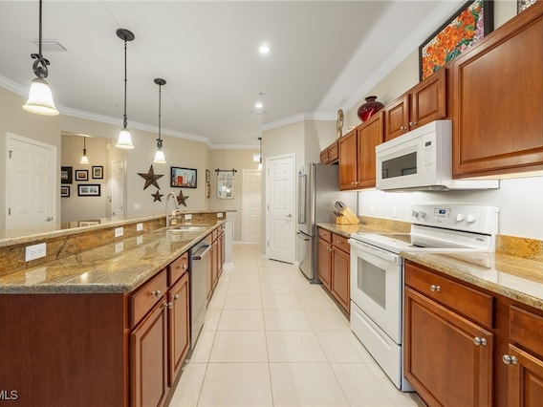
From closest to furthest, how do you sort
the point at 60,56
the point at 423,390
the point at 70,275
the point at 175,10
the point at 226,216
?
the point at 70,275, the point at 423,390, the point at 175,10, the point at 60,56, the point at 226,216

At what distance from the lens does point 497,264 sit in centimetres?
135

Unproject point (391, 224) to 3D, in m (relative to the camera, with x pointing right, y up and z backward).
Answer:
(1.34, -0.24, -2.92)

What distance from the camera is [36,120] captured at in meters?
3.64

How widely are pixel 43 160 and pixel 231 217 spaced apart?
313 cm

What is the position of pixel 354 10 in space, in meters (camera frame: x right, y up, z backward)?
(0.70, 1.65, -2.20)

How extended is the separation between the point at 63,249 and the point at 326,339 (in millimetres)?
2131

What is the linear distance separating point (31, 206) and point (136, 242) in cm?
303

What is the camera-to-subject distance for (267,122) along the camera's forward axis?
5.24m

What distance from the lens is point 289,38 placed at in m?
2.55

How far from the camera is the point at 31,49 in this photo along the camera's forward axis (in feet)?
8.50

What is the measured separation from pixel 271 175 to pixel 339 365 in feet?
12.5

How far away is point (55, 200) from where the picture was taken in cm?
402

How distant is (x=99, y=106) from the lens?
13.8 feet

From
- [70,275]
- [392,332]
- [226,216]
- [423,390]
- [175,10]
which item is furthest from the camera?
[226,216]

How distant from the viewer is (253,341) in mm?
2197

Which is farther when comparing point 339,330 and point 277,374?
point 339,330

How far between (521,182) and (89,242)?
2.69 meters

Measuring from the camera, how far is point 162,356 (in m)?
1.33

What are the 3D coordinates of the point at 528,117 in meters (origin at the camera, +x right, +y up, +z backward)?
(1.17, 0.40, -1.22)

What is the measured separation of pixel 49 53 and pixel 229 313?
11.6 feet

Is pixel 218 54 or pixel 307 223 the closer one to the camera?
pixel 218 54

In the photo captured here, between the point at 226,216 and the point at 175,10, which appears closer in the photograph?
the point at 175,10
